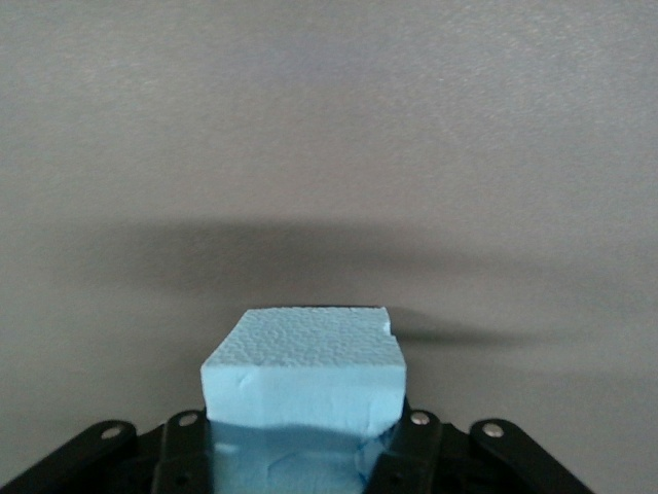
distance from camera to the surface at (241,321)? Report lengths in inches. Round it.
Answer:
6 in
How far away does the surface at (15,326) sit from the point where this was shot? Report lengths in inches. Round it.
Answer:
7 in
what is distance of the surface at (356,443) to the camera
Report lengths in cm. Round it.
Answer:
11 cm
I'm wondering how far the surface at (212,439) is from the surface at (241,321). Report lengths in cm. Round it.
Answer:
4 cm
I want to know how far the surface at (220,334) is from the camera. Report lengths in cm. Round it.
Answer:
18 cm
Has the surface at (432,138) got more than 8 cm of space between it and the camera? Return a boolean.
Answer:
true
